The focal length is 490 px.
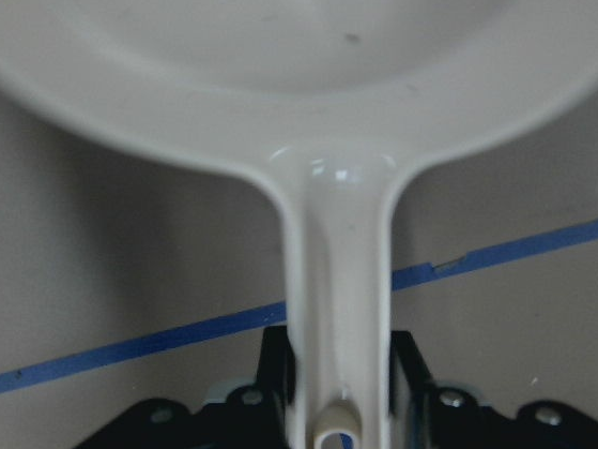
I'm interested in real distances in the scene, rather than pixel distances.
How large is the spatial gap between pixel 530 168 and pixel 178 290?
15.7 centimetres

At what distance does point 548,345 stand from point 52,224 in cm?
22.7

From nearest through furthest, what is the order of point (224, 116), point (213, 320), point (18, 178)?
point (224, 116) → point (18, 178) → point (213, 320)

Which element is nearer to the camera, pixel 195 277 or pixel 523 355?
pixel 195 277

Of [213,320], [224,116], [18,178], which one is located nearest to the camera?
[224,116]

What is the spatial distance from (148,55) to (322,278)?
0.098m

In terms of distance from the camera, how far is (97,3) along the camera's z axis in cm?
16.7

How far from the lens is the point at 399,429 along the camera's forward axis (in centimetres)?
12.2

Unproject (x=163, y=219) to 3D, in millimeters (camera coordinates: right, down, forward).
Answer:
(-55, -2, 202)

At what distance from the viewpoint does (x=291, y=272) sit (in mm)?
149

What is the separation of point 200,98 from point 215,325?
100 millimetres

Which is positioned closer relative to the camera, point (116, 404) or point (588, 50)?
point (588, 50)

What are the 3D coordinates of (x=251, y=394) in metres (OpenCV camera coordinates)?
(-0.010, 0.035, 0.101)

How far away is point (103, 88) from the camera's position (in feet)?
0.567

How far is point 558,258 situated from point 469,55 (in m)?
0.106

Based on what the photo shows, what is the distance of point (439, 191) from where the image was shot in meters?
0.206

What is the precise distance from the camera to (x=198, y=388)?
0.226 metres

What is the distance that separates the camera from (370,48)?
0.173 metres

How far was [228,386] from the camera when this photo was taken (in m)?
0.105

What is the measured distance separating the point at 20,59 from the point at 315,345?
0.140 meters

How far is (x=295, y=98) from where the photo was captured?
0.171 metres

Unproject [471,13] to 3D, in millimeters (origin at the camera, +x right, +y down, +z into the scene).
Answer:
(59, -72, 170)
